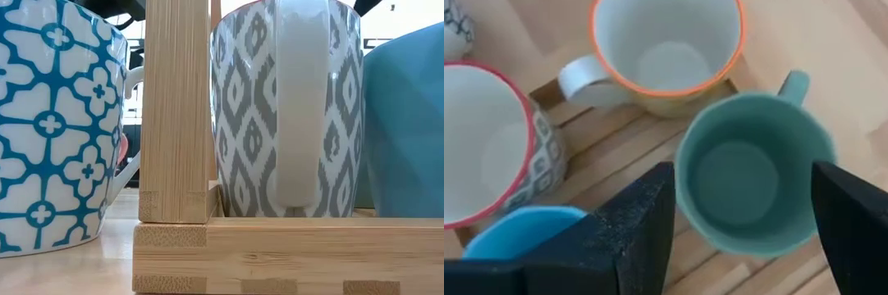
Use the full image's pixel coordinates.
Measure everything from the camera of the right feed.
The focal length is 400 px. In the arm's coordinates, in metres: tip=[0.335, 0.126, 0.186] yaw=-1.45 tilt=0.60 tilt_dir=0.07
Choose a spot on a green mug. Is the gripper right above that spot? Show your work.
Green mug: at (749, 173)
Where the gripper would land: (716, 195)
Gap right in the image ≈ 0.025 m
Gap up in the image ≈ 0.015 m
Image right, in the arm's axes = (cos(yaw), sin(yaw)) = (cos(-1.45), sin(-1.45)) = (0.121, -0.993)
Image up, in the arm's axes = (-sin(yaw), cos(yaw)) = (0.993, 0.121)
Move = gap right * image right + gap up * image up = 0.025 * (0.121, -0.993) + 0.015 * (0.993, 0.121) = (0.018, -0.023) m
New position = tip + move = (0.335, 0.126) + (0.018, -0.023) = (0.353, 0.103) m
Length of the move = sqrt(0.018^2 + (-0.023)^2) = 0.029 m
Lined up (within 0.02 m)? 0.029 >= 0.02, so no
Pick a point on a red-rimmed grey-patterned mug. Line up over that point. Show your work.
Red-rimmed grey-patterned mug: at (445, 150)
Where the gripper would land: (716, 195)
Gap right in the image ≈ -0.165 m
Gap up in the image ≈ 0.024 m
Image right, in the arm's axes = (cos(yaw), sin(yaw)) = (cos(-1.45), sin(-1.45)) = (0.121, -0.993)
Image up, in the arm's axes = (-sin(yaw), cos(yaw)) = (0.993, 0.121)
Move = gap right * image right + gap up * image up = -0.165 * (0.121, -0.993) + 0.024 * (0.993, 0.121) = (0.004, 0.167) m
New position = tip + move = (0.335, 0.126) + (0.004, 0.167) = (0.339, 0.293) m
Length of the move = sqrt(0.004^2 + 0.167^2) = 0.167 m
Lined up already (within 0.02 m)? 0.167 >= 0.02, so no
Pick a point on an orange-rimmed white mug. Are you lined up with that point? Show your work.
Orange-rimmed white mug: at (667, 26)
Where the gripper would land: (716, 195)
Gap right in the image ≈ -0.036 m
Gap up in the image ≈ 0.116 m
Image right, in the arm's axes = (cos(yaw), sin(yaw)) = (cos(-1.45), sin(-1.45)) = (0.121, -0.993)
Image up, in the arm's axes = (-sin(yaw), cos(yaw)) = (0.993, 0.121)
Move = gap right * image right + gap up * image up = -0.036 * (0.121, -0.993) + 0.116 * (0.993, 0.121) = (0.111, 0.050) m
New position = tip + move = (0.335, 0.126) + (0.111, 0.050) = (0.446, 0.176) m
Length of the move = sqrt(0.111^2 + 0.050^2) = 0.122 m
Lined up (within 0.02 m)? 0.122 >= 0.02, so no
